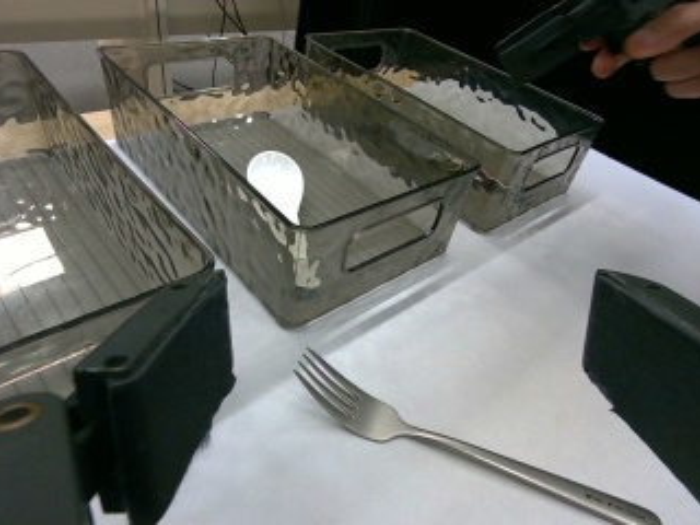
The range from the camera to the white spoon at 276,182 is 36 centimeters.
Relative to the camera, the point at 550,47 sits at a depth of 27 centimeters.
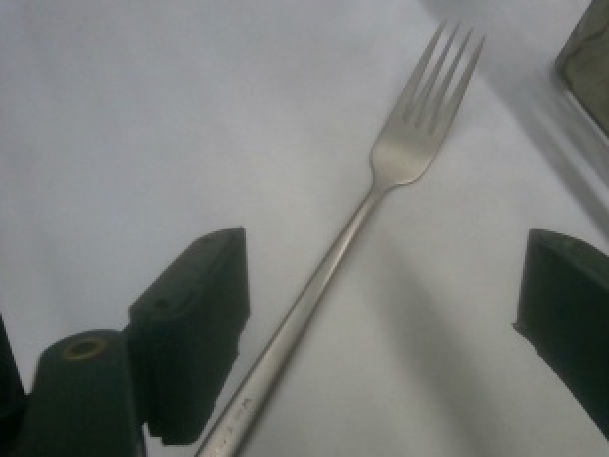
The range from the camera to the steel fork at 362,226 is 17 centimeters.
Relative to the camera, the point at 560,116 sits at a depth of 16 centimeters.
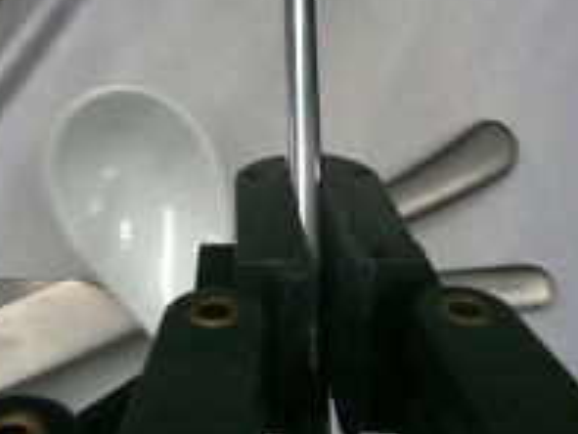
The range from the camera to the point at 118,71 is 20 centimeters.
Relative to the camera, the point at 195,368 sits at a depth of 6 centimeters.
